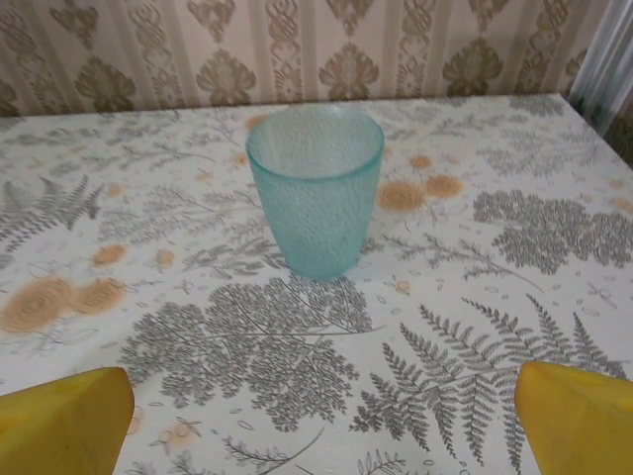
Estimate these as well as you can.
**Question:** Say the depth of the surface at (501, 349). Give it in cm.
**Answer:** 22.9 cm

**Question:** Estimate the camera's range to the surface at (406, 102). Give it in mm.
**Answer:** 444 mm

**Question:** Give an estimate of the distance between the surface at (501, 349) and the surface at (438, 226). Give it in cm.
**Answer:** 10.7 cm

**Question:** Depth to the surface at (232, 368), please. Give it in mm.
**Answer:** 227 mm

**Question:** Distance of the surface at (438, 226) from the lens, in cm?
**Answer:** 30.3 cm

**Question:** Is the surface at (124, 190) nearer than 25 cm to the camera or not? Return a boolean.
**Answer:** false

